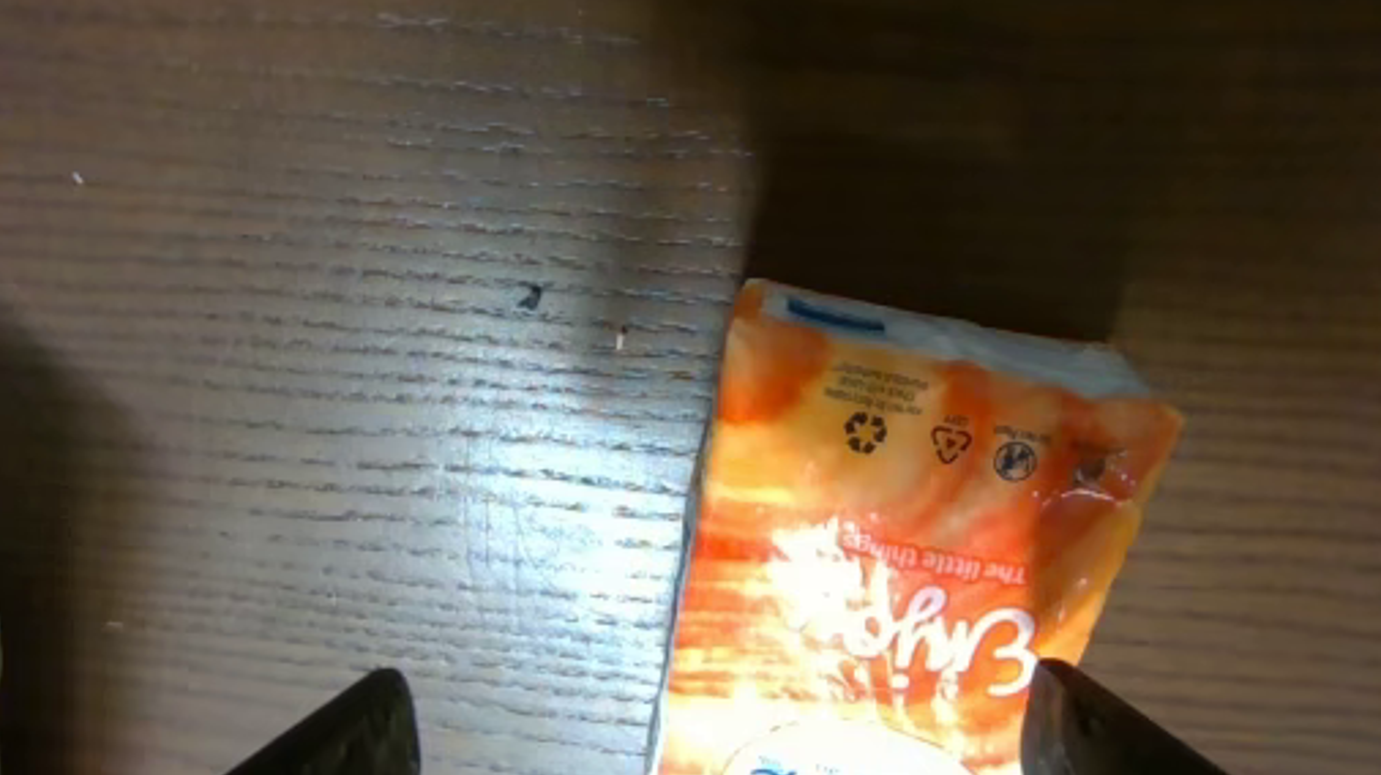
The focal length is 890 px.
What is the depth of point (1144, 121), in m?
0.113
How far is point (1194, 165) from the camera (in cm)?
11.5
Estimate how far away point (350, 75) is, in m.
0.115
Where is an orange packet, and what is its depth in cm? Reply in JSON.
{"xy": [934, 457], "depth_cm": 10.0}
